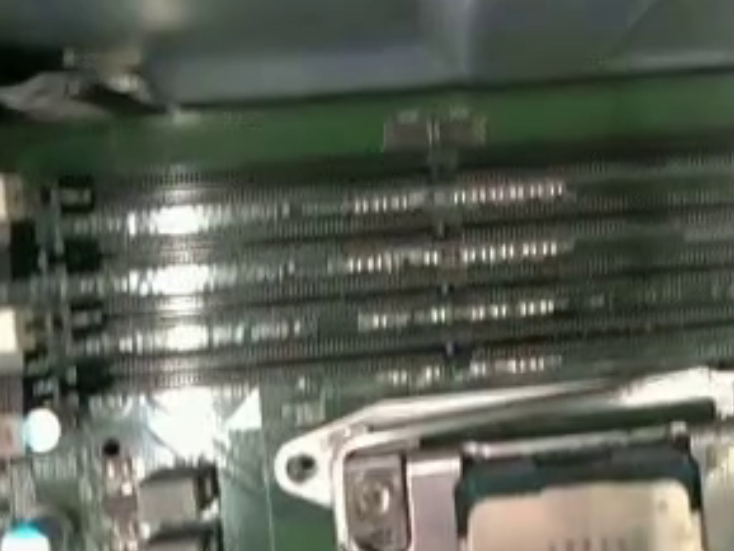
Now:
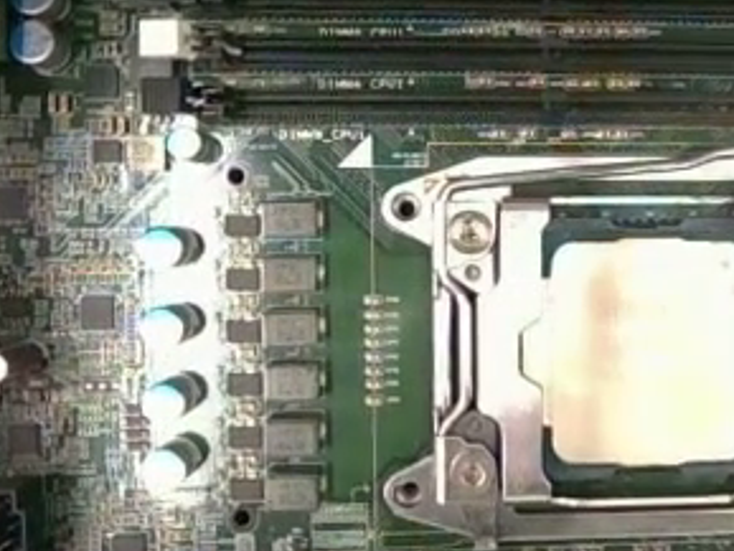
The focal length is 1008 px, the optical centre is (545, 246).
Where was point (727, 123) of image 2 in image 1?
[654, 339]
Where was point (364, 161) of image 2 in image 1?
[251, 419]
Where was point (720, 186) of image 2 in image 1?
[651, 414]
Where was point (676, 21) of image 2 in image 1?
[590, 231]
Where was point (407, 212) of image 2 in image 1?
[304, 470]
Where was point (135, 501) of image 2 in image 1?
out of view
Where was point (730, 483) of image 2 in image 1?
out of view
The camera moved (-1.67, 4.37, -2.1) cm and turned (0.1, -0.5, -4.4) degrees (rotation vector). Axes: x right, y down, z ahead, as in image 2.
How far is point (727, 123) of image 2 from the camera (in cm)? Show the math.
In image 1: (654, 339)
Lens distortion: small
With the camera's turn undone = (654, 339) rotated by (-0.1, 0.5, 4.4) degrees = (655, 349)
Disparity in y = 349 - 123 = 226 px
Pixels from centre = 349 - 246 = 103 px
Depth = (focal length × move down - pixels from centre × move ahead) / disparity = (1008 × 4.37 - 103 × (-2.1)) / 226 = (4404.96 - (-216.3)) / 226 = 4621.26 / 226 = 20.4 cm
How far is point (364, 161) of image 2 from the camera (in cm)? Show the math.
In image 1: (251, 419)
Lens distortion: small
With the camera's turn undone = (251, 419) rotated by (-0.1, 0.5, 4.4) degrees = (248, 398)
Disparity in y = 398 - 161 = 237 px
Pixels from centre = 398 - 246 = 152 px
Depth = (focal length × move down - pixels from centre × move ahead) / disparity = (1008 × 4.37 - 152 × (-2.1)) / 237 = (4404.96 - (-319.2)) / 237 = 4724.16 / 237 = 19.9 cm
